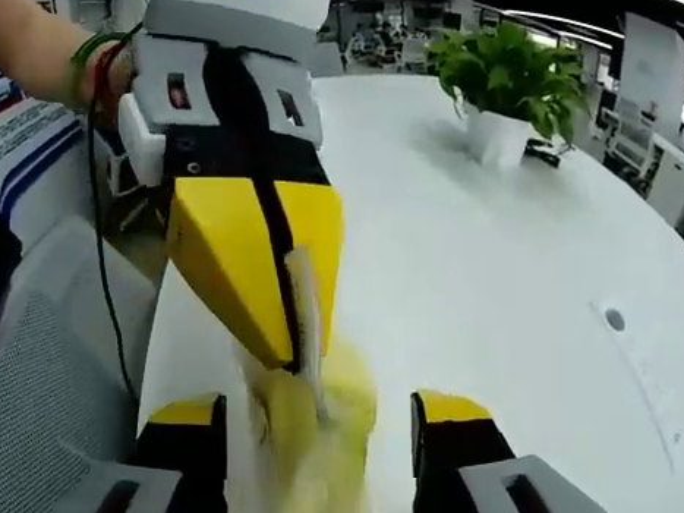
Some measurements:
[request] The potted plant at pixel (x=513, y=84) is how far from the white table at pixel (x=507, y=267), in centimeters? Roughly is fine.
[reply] 36cm
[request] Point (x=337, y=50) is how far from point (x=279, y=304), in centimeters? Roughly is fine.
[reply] 291cm
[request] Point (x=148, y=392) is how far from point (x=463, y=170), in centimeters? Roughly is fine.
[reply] 67cm
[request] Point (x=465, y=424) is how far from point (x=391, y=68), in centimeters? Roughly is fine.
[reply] 598cm
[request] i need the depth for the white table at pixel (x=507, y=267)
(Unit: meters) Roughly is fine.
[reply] 0.39m
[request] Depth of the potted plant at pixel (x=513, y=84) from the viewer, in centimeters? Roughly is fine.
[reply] 46cm
